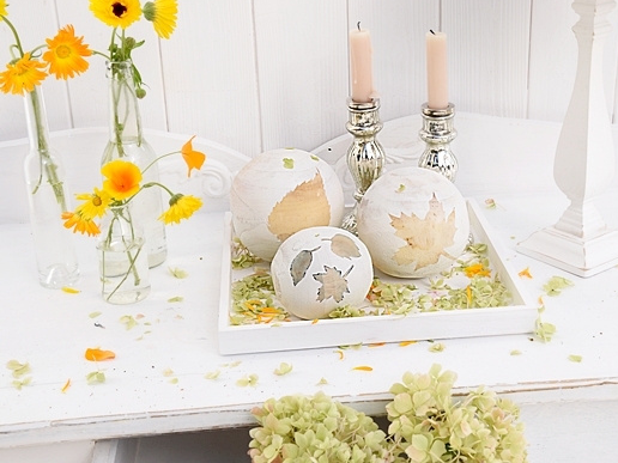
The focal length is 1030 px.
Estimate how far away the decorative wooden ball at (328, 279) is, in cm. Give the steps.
Edges: (270, 272), (373, 272)
True span ≈ 10.1 cm
Apparent span = 373 - 270 = 103 px
Distance = focal length · true span / apparent span = 1030 · 10.1 / 103 = 101.0 cm
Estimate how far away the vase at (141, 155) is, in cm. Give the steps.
Edges: (107, 63), (160, 263)
True span ≈ 22.6 cm
Apparent span = √((160 - 107)² + (263 - 63)²) = 207 px
Distance = focal length · true span / apparent span = 1030 · 22.6 / 207 = 112.5 cm
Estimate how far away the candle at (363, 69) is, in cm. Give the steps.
Edges: (359, 26), (363, 102)
True span ≈ 8.2 cm
Apparent span = √((363 - 359)² + (102 - 26)²) = 76 px
Distance = focal length · true span / apparent span = 1030 · 8.2 / 76 = 111.1 cm
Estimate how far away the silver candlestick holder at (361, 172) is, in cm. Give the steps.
Edges: (361, 103), (354, 233)
True span ≈ 15.0 cm
Apparent span = √((361 - 354)² + (233 - 103)²) = 130 px
Distance = focal length · true span / apparent span = 1030 · 15.0 / 130 = 118.8 cm
